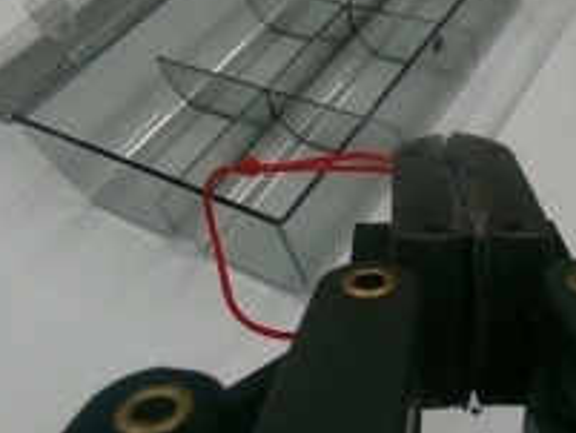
Prompt: how far is the surface at 207,110 from the box at 293,58 in real life
Roughly is fine. Write numbers in words.
Response: Forty-six millimetres.

Prompt: Find the distance between the box at 293,58 and the camera. Roughly is fine. Write numbers in words.
Response: Two hundred ninety-two millimetres.

Prompt: What's the range from the camera to the surface at 522,207? Roughly is fine. Write numbers in words.
Response: Ninety millimetres.

Prompt: Depth reading at the surface at 459,319? Roughly is fine. Write numbers in words.
Response: Eighty-five millimetres.

Prompt: Between the surface at 471,325 and the surface at 322,58, which is nearer the lens?
Response: The surface at 471,325.

Prompt: Does the surface at 207,110 fall at a range of less than 400 millimetres from the camera?
Response: Yep.

Prompt: What's the range from the camera to the surface at 276,4? Roughly is fine. Write numbers in words.
Response: Three hundred seventeen millimetres.

